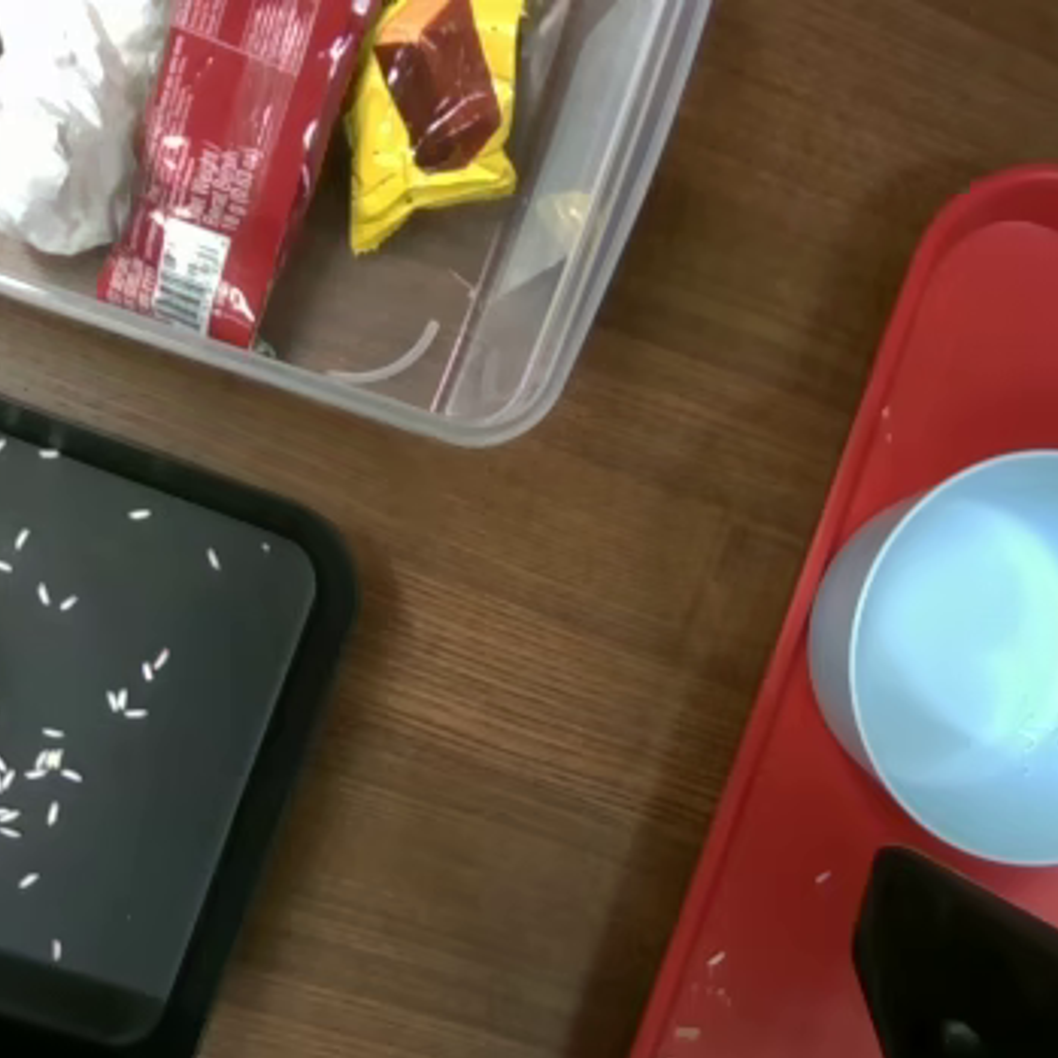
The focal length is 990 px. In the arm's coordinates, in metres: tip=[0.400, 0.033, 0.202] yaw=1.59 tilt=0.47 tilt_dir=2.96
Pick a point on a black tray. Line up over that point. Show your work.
Black tray: at (19, 1026)
Going straight down, the gripper lands at: (319, 661)
Gap right in the picture ≈ -0.088 m
Gap up in the picture ≈ -0.110 m
Picture right, in the arm's axes = (cos(yaw), sin(yaw)) = (cos(1.59), sin(1.59)) = (-0.019, 1.000)
Picture up, in the arm's axes = (-sin(yaw), cos(yaw)) = (-1.000, -0.019)
Move = gap right × picture right + gap up × picture up = -0.088 × (-0.019, 1.000) + (-0.110) × (-1.000, -0.019) = (0.112, -0.086) m
Target = tip + move = (0.400, 0.033) + (0.112, -0.086) = (0.512, -0.053) m
Distance to move = √(0.112² + (-0.086)²) = 0.141 m
Lined up before moving (within 0.02 m)? 0.141 ≥ 0.02, so no
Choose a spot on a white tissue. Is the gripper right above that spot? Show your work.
White tissue: at (34, 165)
Going straight down, the gripper lands at: (319, 661)
Gap right in the picture ≈ -0.071 m
Gap up in the picture ≈ 0.124 m
Picture right, in the arm's axes = (cos(yaw), sin(yaw)) = (cos(1.59), sin(1.59)) = (-0.019, 1.000)
Picture up, in the arm's axes = (-sin(yaw), cos(yaw)) = (-1.000, -0.019)
Move = gap right × picture right + gap up × picture up = -0.071 × (-0.019, 1.000) + 0.124 × (-1.000, -0.019) = (-0.123, -0.073) m
Target = tip + move = (0.400, 0.033) + (-0.123, -0.073) = (0.277, -0.040) m
Distance to move = √((-0.123)² + (-0.073)²) = 0.143 m
Lined up (within 0.02 m)? 0.143 ≥ 0.02, so no
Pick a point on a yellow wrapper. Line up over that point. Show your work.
Yellow wrapper: at (431, 110)
Going straight down, the gripper lands at: (319, 661)
Gap right in the picture ≈ 0.027 m
Gap up in the picture ≈ 0.153 m
Picture right, in the arm's axes = (cos(yaw), sin(yaw)) = (cos(1.59), sin(1.59)) = (-0.019, 1.000)
Picture up, in the arm's axes = (-sin(yaw), cos(yaw)) = (-1.000, -0.019)
Move = gap right × picture right + gap up × picture up = 0.027 × (-0.019, 1.000) + 0.153 × (-1.000, -0.019) = (-0.154, 0.024) m
Target = tip + move = (0.400, 0.033) + (-0.154, 0.024) = (0.246, 0.057) m
Distance to move = √((-0.154)² + 0.024²) = 0.156 m
Lined up before moving (within 0.02 m)? 0.156 ≥ 0.02, so no
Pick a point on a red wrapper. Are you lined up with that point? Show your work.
Red wrapper: at (262, 56)
Going straight down, the gripper lands at: (319, 661)
Gap right in the picture ≈ -0.018 m
Gap up in the picture ≈ 0.159 m
Picture right, in the arm's axes = (cos(yaw), sin(yaw)) = (cos(1.59), sin(1.59)) = (-0.019, 1.000)
Picture up, in the arm's axes = (-sin(yaw), cos(yaw)) = (-1.000, -0.019)
Move = gap right × picture right + gap up × picture up = -0.018 × (-0.019, 1.000) + 0.159 × (-1.000, -0.019) = (-0.159, -0.021) m
Target = tip + move = (0.400, 0.033) + (-0.159, -0.021) = (0.241, 0.012) m
Distance to move = √((-0.159)² + (-0.021)²) = 0.160 m
Lined up (within 0.02 m)? 0.160 ≥ 0.02, so no
